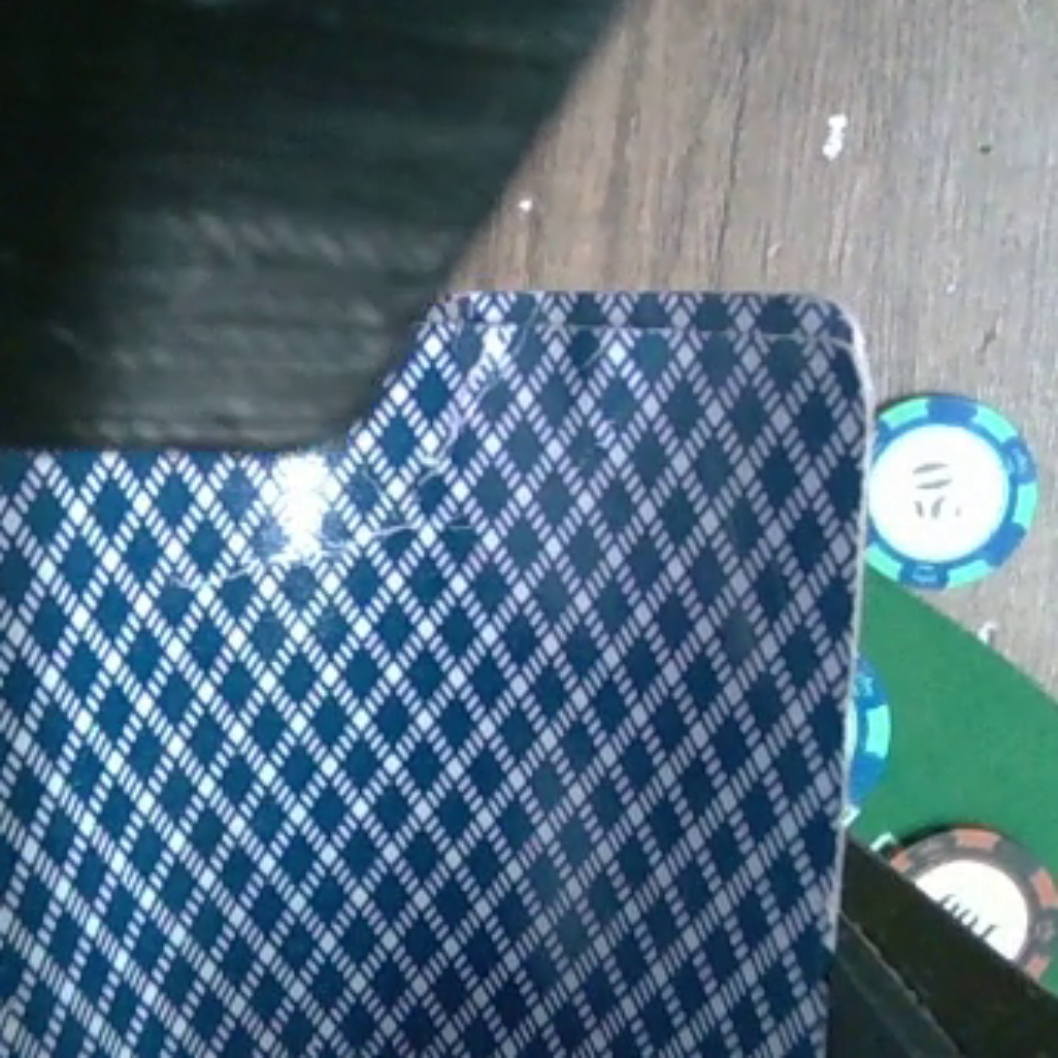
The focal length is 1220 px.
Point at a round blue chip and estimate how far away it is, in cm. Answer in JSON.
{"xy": [951, 477], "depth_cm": 24.6}
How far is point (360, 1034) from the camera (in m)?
0.069
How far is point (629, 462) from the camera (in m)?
0.066
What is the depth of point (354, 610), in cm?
6.8
